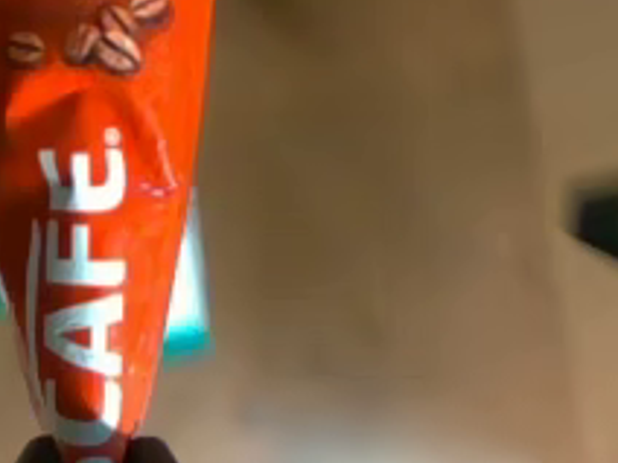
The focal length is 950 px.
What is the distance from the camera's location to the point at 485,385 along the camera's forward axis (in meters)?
0.98

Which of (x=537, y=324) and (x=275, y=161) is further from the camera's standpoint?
(x=537, y=324)

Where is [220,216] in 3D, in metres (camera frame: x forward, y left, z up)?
(0.663, 0.063, 0.010)

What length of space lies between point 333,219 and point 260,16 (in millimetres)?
174

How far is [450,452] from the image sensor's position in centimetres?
91.2

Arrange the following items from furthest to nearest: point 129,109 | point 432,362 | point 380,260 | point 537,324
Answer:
point 537,324 > point 432,362 > point 380,260 > point 129,109

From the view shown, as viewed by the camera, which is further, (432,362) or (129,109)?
(432,362)

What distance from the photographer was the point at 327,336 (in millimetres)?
763

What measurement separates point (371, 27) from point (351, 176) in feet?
0.47

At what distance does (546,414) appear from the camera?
109.1cm

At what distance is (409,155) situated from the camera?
88.8 cm

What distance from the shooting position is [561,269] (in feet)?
3.75

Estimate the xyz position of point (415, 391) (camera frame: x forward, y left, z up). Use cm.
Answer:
(86.7, -8.5, -13.5)

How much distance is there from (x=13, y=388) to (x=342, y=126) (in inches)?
15.37

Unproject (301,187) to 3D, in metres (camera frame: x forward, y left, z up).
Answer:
(0.746, 0.008, 0.034)

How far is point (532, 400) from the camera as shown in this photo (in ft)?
3.48

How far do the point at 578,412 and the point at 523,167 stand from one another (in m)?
0.28

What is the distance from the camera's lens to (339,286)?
78.3cm

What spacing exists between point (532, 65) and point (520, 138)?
3.28 inches

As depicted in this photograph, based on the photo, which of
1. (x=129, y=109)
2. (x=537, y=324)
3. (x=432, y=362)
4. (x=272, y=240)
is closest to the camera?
(x=129, y=109)

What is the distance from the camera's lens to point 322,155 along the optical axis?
0.77 metres

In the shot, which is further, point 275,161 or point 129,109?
point 275,161

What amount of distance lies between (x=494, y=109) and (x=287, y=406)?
465 mm
